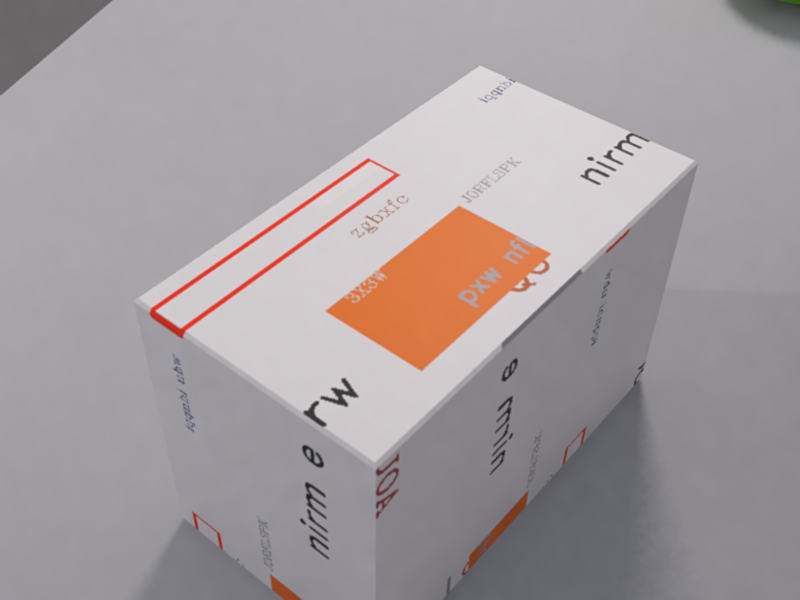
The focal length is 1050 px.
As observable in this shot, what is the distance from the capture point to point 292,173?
38.7cm

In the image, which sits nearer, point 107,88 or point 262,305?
point 262,305

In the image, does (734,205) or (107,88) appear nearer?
(734,205)

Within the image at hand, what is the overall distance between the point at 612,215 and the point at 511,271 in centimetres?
3.2

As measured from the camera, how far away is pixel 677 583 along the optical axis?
267mm

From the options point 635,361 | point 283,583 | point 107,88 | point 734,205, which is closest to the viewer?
point 283,583

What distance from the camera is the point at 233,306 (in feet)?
0.723

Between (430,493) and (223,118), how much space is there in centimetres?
23.4

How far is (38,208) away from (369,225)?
17.8 centimetres

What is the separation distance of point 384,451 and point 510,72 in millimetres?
278

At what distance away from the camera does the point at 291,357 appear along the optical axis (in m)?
0.210

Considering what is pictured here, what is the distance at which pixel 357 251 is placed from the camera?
0.234 m

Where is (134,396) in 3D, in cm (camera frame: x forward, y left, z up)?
(30.9, 7.8, -2.8)

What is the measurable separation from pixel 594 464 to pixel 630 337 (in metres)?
0.038

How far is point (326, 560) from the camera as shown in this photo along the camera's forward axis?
0.230 meters

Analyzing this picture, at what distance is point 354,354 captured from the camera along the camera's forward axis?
211mm

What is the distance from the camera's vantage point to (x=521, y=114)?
0.273m

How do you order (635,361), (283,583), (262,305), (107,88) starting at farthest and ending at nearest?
(107,88), (635,361), (283,583), (262,305)

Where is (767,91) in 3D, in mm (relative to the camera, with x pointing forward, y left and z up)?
(431, -151, 86)

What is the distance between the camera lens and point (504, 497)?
0.263 m

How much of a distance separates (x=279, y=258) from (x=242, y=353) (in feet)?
0.095

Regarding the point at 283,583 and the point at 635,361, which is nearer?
the point at 283,583

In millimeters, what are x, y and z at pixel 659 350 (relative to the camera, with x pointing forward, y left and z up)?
(326, -81, -16)
